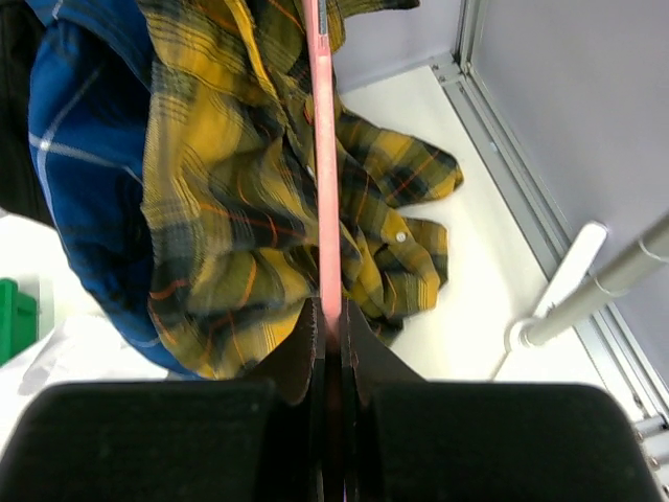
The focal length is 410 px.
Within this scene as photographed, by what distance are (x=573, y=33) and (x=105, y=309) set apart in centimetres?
55.2

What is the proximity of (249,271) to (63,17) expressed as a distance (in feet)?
0.487

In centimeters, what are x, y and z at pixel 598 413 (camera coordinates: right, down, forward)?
(2.1, 1.3, 3.2)

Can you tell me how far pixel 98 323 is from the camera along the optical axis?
0.578 m

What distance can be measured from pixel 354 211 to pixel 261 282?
11.75 inches

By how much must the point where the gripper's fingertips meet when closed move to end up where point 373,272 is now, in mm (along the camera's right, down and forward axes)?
(43, 0, 331)

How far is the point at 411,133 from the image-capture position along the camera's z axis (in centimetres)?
68.1

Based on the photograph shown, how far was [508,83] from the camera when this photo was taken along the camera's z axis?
2.120ft

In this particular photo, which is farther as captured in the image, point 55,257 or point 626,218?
point 55,257

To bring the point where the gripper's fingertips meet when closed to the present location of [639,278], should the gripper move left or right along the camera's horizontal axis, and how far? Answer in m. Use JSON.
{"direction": "right", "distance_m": 0.191}

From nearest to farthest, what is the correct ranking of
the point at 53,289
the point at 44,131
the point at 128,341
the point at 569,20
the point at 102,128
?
the point at 44,131 → the point at 102,128 → the point at 128,341 → the point at 569,20 → the point at 53,289

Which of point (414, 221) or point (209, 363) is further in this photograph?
point (414, 221)

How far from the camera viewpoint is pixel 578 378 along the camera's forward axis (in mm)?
499

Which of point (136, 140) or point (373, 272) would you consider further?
point (373, 272)

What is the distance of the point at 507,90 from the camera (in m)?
0.656

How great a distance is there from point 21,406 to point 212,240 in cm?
16.8

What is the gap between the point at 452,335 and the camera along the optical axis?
1.787 feet

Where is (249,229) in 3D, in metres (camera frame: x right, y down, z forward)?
(-0.048, -0.014, 0.220)

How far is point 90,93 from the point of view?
194 millimetres

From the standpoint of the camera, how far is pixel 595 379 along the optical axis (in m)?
0.498

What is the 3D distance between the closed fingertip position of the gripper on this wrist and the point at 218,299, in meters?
0.113

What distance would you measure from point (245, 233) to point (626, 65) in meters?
0.435

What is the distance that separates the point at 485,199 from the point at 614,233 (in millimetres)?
172

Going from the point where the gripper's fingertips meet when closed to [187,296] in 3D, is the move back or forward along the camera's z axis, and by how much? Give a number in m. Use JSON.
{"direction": "forward", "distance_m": 0.067}

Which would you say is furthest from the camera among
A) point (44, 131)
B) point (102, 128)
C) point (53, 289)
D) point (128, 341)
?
point (53, 289)

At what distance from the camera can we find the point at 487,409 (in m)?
0.033

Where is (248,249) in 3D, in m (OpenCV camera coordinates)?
(-0.049, -0.003, 0.223)
